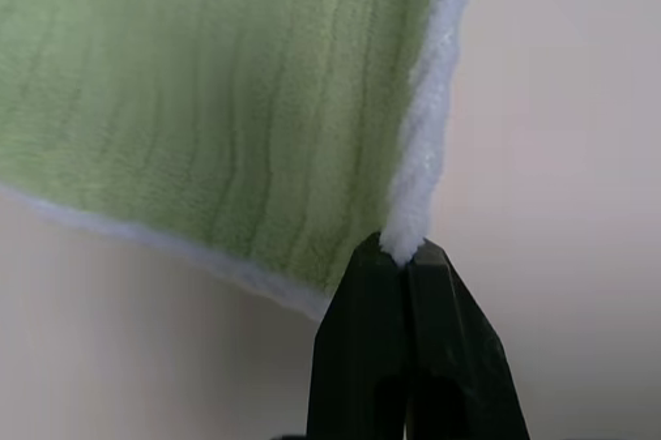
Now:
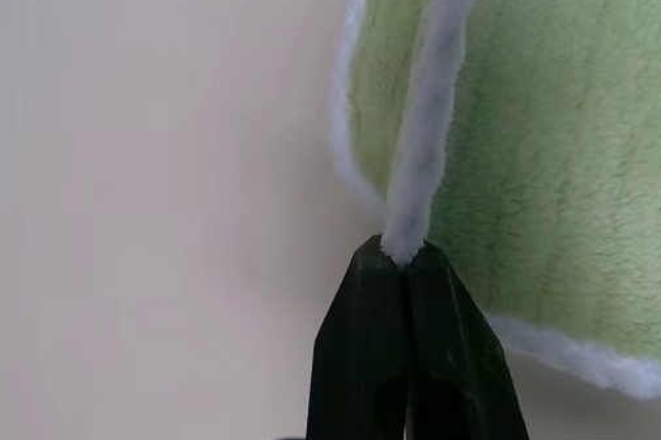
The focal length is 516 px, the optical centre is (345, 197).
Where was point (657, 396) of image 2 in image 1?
hidden
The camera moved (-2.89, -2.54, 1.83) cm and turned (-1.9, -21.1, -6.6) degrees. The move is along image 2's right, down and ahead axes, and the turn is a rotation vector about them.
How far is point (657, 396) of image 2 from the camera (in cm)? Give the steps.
In image 1: hidden, so can't triangulate
Depth ~ 14.6 cm
